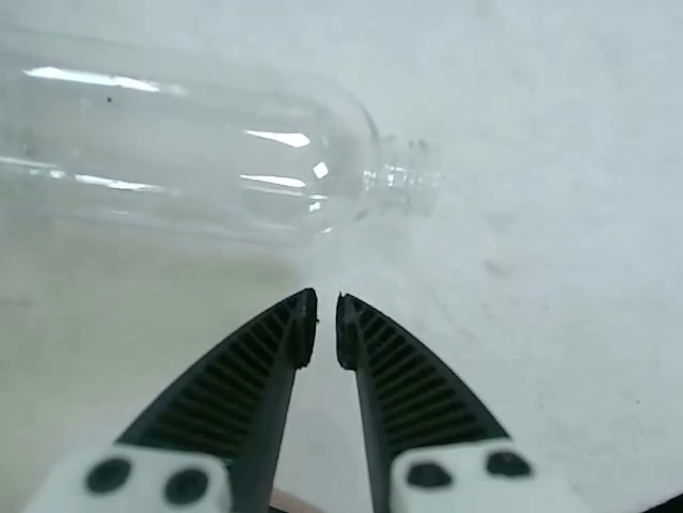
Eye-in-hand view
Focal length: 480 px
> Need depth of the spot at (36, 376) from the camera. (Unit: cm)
15.9 cm.
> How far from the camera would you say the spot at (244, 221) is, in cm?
14.7 cm.
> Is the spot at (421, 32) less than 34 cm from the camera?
Yes.
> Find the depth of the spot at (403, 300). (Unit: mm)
156 mm.
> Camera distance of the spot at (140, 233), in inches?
5.8 in.
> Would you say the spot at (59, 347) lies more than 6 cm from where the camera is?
Yes.
